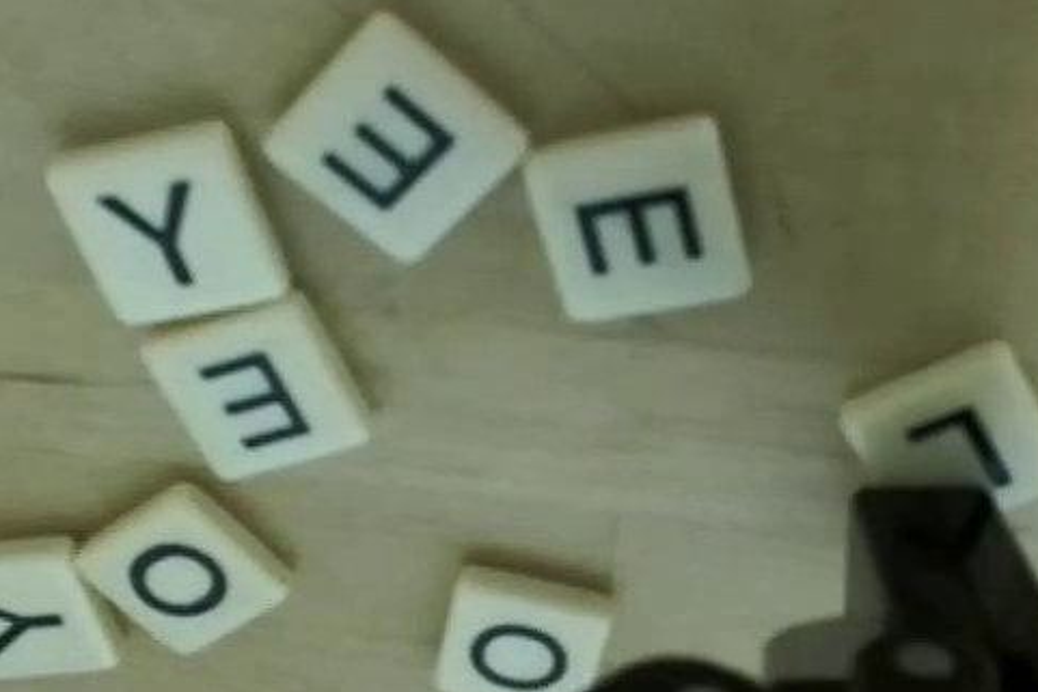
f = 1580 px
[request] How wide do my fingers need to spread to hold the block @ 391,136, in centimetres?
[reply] 1.9 centimetres
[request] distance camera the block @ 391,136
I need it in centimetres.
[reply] 14.9 centimetres
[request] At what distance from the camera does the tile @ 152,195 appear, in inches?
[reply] 6.1 inches
